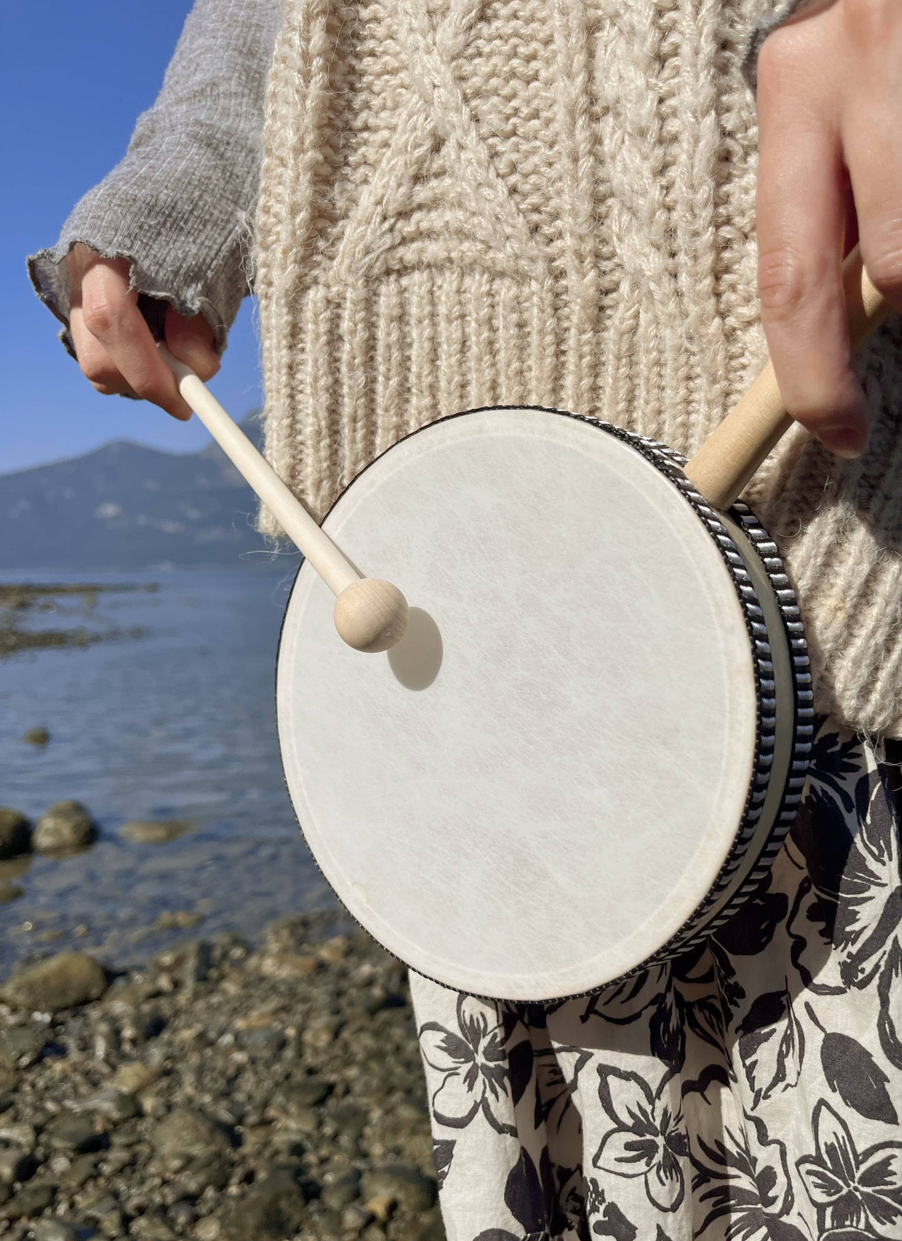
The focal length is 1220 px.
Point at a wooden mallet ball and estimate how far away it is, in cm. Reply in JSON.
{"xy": [371, 614], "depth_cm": 32.5}
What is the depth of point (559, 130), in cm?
34.1
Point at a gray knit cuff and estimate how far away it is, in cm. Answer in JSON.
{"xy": [151, 256], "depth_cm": 39.3}
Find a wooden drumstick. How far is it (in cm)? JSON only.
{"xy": [354, 591], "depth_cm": 32.8}
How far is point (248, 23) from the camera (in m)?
0.434
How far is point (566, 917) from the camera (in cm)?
32.5
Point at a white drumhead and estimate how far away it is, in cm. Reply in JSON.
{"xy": [520, 707], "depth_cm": 33.2}
